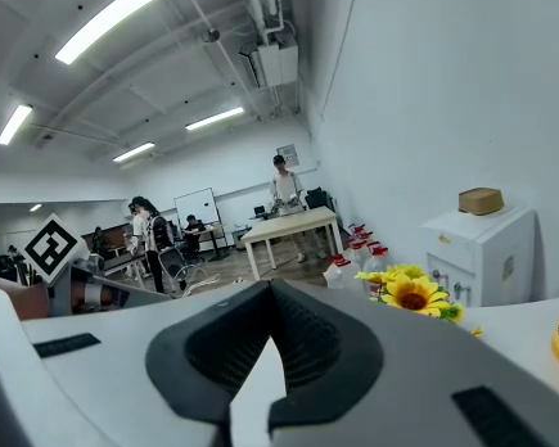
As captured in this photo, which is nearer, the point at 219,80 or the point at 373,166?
the point at 373,166

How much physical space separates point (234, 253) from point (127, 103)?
13.074ft

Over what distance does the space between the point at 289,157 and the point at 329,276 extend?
152.10 inches

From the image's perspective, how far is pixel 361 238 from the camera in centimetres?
185.9

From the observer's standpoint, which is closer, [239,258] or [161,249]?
[161,249]

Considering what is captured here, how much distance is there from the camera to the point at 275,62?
6.994 feet

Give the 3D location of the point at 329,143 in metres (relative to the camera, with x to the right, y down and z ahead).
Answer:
(0.831, -1.280, 2.918)

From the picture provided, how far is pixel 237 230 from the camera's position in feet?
16.343

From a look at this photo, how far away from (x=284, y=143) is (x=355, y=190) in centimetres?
297.3

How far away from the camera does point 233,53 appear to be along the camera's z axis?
218.2 centimetres

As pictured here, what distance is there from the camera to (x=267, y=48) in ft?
5.948

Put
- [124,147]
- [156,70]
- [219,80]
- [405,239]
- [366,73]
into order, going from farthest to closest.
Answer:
[124,147]
[219,80]
[156,70]
[405,239]
[366,73]

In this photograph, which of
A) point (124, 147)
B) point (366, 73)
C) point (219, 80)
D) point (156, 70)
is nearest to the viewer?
point (366, 73)

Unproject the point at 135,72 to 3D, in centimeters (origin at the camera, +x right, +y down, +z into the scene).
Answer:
(-220.7, -218.9, 193.0)

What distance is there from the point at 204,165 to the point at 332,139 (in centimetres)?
355.3

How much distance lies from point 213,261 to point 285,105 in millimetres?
4142

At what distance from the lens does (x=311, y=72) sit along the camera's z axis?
2397 mm

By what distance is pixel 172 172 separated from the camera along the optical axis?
4865 millimetres

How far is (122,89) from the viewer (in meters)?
2.220

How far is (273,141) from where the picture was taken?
15.498 feet

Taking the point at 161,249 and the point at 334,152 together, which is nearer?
the point at 161,249

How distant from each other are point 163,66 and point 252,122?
2787mm

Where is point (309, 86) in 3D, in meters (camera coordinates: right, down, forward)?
(0.548, -2.356, 2.833)
